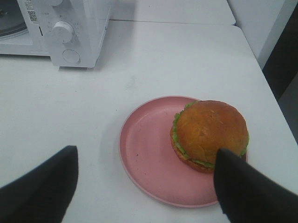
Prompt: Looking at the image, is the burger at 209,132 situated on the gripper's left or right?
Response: Right.

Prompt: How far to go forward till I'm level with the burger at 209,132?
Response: 17.2 centimetres.

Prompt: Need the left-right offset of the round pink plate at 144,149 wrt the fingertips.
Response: 0.2 centimetres left.

